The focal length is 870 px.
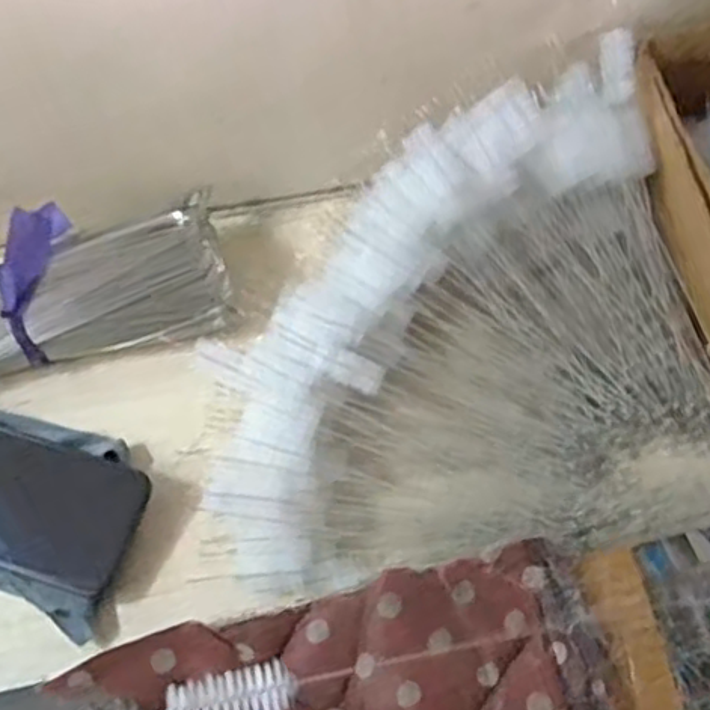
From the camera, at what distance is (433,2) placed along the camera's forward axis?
543 mm

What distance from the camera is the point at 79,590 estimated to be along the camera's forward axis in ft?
1.582

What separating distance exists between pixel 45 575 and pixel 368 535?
183 mm

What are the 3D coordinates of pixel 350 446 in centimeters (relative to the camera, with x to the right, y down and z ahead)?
(-0.2, 5.6, 51.1)

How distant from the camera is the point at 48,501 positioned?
0.504 meters

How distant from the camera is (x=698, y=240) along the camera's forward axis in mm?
543

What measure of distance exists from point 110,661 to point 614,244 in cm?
38.0

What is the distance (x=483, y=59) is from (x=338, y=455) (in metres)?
0.261

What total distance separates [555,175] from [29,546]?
15.12 inches

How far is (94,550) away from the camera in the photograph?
1.616ft

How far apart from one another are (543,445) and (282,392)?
161 mm

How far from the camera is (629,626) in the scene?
418mm

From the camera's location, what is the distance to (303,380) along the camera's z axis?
1.687 ft

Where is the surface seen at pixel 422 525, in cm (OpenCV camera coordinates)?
(4.0, 10.0, 49.6)

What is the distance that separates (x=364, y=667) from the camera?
40.1 centimetres

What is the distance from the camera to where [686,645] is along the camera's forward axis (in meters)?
0.420

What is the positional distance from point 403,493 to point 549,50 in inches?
11.55

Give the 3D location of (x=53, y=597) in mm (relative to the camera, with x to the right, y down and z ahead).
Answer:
(-168, 137, 481)
